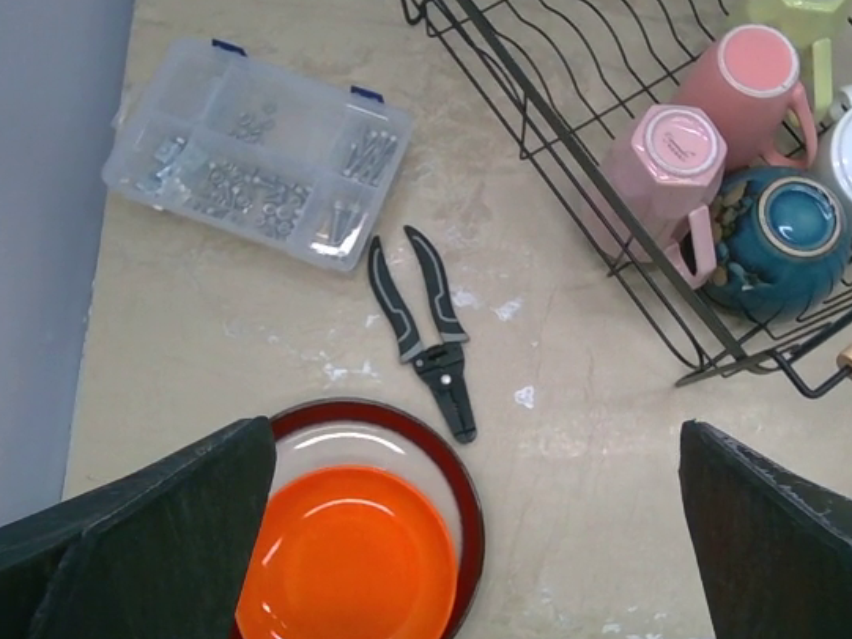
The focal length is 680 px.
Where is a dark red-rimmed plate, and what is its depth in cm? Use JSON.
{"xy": [325, 411], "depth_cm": 49.5}
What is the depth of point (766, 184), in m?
0.480
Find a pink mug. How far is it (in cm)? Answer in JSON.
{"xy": [742, 81], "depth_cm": 46.0}
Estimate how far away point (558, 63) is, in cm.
58.9
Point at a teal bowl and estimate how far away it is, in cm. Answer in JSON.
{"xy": [780, 221], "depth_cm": 47.3}
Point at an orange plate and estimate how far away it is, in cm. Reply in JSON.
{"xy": [348, 592], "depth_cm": 47.1}
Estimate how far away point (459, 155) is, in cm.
56.7
